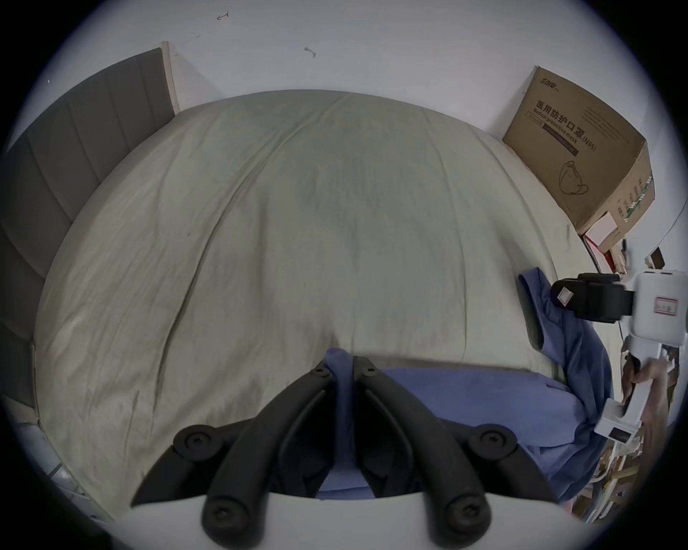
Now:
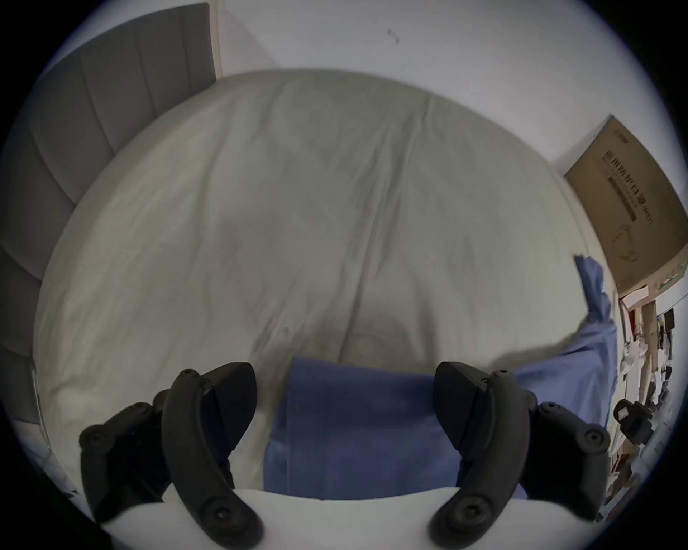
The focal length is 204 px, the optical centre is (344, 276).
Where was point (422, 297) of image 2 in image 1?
[269, 204]
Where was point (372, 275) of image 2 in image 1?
[239, 200]
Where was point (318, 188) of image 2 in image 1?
[222, 169]
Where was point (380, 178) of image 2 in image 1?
[262, 156]
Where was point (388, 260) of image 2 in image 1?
[251, 192]
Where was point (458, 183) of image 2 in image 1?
[327, 145]
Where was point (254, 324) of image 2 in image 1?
[176, 233]
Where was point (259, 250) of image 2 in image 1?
[185, 203]
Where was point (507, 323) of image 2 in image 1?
[351, 213]
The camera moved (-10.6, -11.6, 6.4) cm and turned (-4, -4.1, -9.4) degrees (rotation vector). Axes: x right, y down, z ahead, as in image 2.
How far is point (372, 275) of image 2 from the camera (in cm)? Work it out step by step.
In image 1: (239, 200)
Lens distortion: too large to triangulate
Depth by eye ≈ 13.6 cm
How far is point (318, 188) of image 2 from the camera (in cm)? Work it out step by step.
In image 1: (222, 169)
Lens distortion: too large to triangulate
Depth by eye ≈ 16.4 cm
